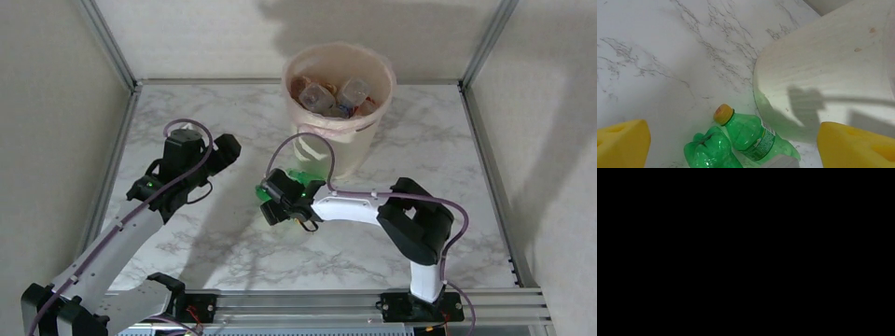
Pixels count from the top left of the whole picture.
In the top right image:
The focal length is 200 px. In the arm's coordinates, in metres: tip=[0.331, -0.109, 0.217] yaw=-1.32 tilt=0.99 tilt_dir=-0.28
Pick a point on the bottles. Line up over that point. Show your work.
Bottles: at (722, 164)
Going straight down, the gripper lands at: (636, 126)
Error right in the picture ≈ 0.103 m
Error up in the picture ≈ -0.045 m
Picture right, in the arm's axes = (cos(yaw), sin(yaw)) = (cos(-1.32), sin(-1.32)) = (0.248, -0.969)
Picture up, in the arm's axes = (-sin(yaw), cos(yaw)) = (0.969, 0.248)
Move = error right * picture right + error up * picture up = 0.103 * (0.248, -0.969) + (-0.045) * (0.969, 0.248) = (-0.018, -0.111) m
Target = tip + move = (0.331, -0.109) + (-0.018, -0.111) = (0.313, -0.220) m
Length of the move = sqrt((-0.018)^2 + (-0.111)^2) = 0.112 m
Already lined up (within 0.02 m)? 0.112 >= 0.02, so no
